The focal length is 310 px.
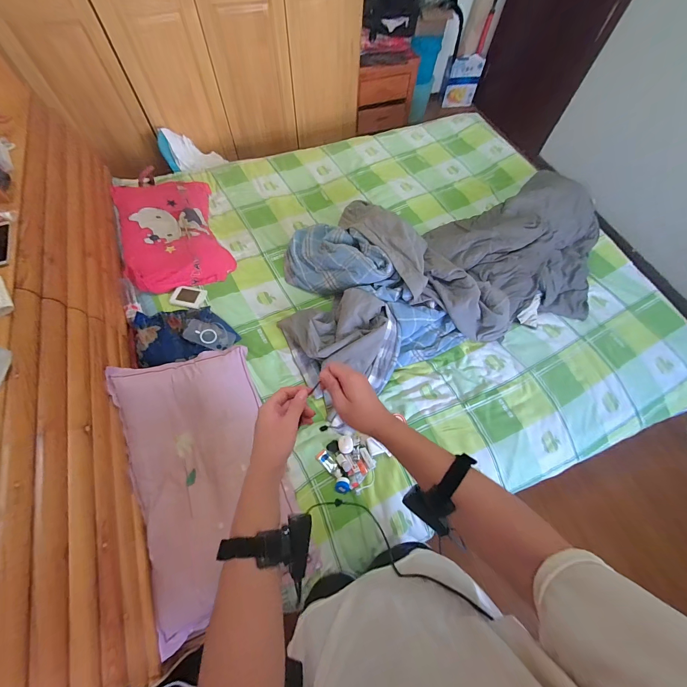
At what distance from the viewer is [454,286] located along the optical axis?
1187 mm

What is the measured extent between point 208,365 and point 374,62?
86.23 inches

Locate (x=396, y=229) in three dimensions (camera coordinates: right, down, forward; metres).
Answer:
(0.208, -0.447, 1.234)

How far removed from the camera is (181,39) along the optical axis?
1426 millimetres

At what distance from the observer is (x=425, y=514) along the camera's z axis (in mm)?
443

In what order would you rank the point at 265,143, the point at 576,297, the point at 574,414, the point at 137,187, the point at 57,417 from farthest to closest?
1. the point at 265,143
2. the point at 137,187
3. the point at 576,297
4. the point at 574,414
5. the point at 57,417

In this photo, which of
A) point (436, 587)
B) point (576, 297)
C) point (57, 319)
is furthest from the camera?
point (576, 297)

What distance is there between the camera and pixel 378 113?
2.048 metres

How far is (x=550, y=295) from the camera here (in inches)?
49.93

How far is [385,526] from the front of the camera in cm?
91.5

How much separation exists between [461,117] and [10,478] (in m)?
2.385

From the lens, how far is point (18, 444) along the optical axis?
646mm

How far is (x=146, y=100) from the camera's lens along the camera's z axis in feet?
5.159

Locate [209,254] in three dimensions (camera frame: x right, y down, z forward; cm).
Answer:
(-56.7, -37.7, 132.6)

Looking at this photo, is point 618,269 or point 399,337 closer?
point 399,337

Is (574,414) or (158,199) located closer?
(574,414)

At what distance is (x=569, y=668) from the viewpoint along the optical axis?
0.272 meters

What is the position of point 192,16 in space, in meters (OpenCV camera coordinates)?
(-0.664, -1.439, 1.377)

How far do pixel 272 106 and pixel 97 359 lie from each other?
66.56 inches

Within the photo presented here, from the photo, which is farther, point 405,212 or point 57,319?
point 405,212

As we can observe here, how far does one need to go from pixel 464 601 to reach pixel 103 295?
4.239ft

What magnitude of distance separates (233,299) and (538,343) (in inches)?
48.05

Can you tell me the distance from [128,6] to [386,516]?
2.165 metres
